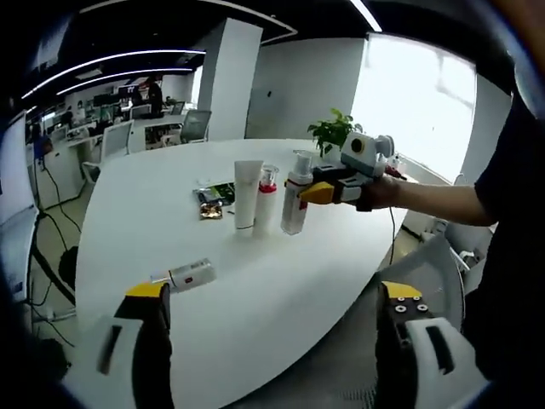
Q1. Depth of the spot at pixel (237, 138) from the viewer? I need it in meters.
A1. About 3.061 meters.

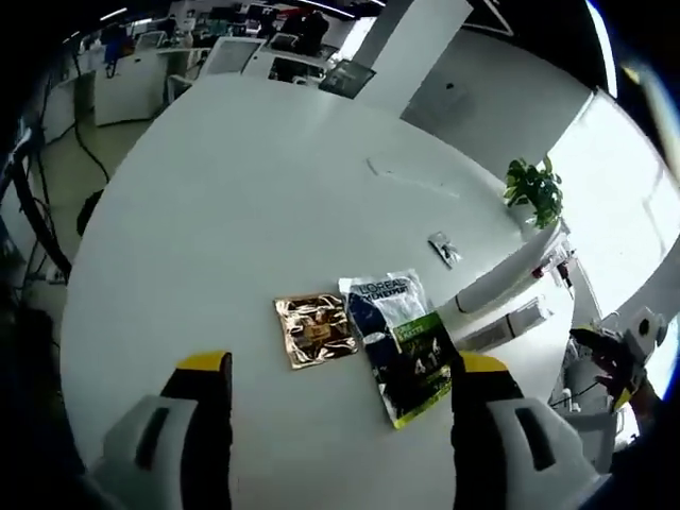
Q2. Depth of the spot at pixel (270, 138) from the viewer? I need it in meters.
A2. About 0.344 meters.

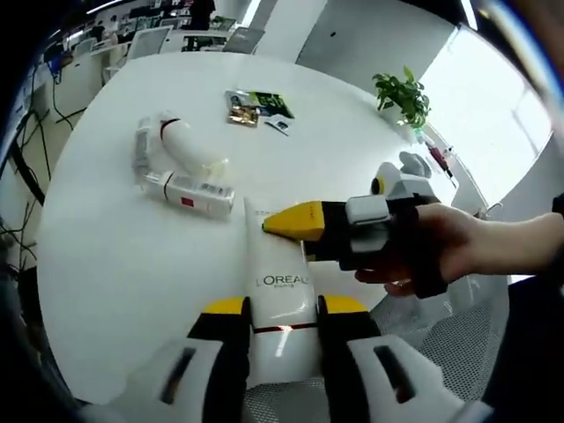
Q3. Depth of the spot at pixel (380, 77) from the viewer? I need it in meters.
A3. About 0.742 meters.

